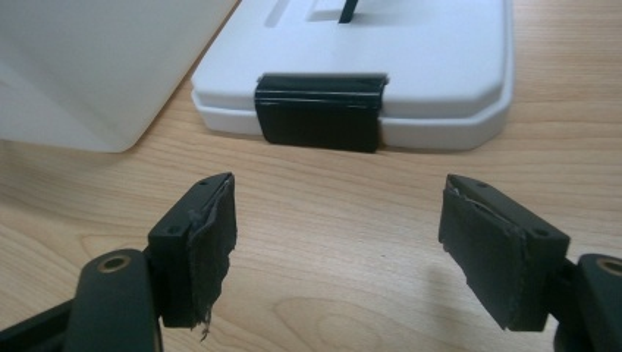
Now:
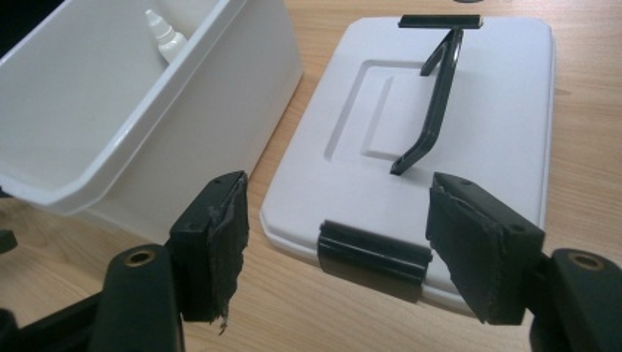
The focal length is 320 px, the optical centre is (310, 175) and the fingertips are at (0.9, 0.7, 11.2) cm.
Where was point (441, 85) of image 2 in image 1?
out of view
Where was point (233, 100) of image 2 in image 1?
out of view
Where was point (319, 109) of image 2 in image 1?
out of view
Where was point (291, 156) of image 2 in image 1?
[228, 29]
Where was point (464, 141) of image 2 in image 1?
out of view
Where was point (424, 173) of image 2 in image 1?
[377, 16]
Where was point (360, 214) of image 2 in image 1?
[304, 62]
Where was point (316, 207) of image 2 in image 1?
[254, 65]
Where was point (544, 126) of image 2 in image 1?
out of view
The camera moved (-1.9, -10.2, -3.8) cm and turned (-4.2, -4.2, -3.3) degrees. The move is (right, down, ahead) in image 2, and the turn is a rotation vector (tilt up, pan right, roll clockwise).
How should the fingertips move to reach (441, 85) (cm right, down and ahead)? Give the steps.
Match in image 1: out of view, so can't triangulate
Depth by eye ≈ 19.6 cm
Right of the camera = (x - centre x) · depth / focal length = (441 - 310) · 19.6 / 320 = 8.0 cm
Down from the camera = (y - centre y) · depth / focal length = (85 - 175) · 19.6 / 320 = -5.5 cm
Offset = (right, down, depth) - fingertips = (8.0, -5.5, 19.6) - (0.9, 0.7, 11.2) = (7.1, -6.2, 8.4) cm
Between the fingers? no
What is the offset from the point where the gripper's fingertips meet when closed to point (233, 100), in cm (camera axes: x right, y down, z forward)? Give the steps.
Match in image 1: out of view, so can't triangulate
Depth by eye ≈ 23.4 cm
Right of the camera = (x - centre x) · depth / focal length = (233 - 310) · 23.4 / 320 = -5.6 cm
Down from the camera = (y - centre y) · depth / focal length = (100 - 175) · 23.4 / 320 = -5.5 cm
Offset = (right, down, depth) - fingertips = (-5.6, -5.5, 23.4) - (0.9, 0.7, 11.2) = (-6.5, -6.2, 12.2) cm
Between the fingers? no
